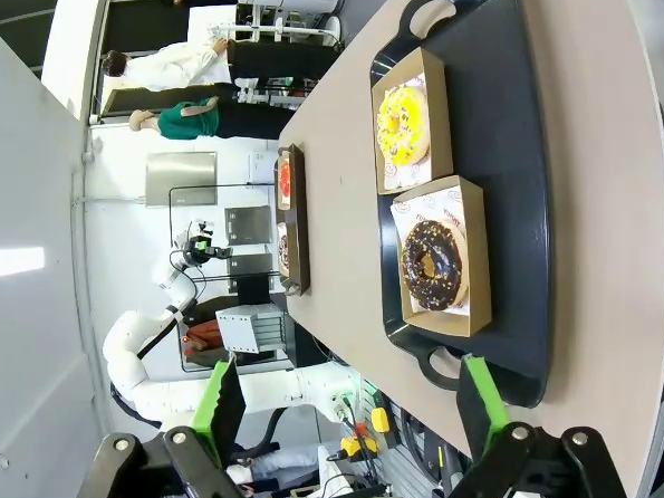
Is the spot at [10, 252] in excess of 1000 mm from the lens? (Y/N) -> Y
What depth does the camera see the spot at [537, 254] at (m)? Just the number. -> 0.299
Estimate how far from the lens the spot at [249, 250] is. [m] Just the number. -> 4.563
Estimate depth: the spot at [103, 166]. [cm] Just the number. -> 396.4
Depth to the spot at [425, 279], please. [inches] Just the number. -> 16.0
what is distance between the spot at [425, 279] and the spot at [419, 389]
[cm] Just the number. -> 18.4
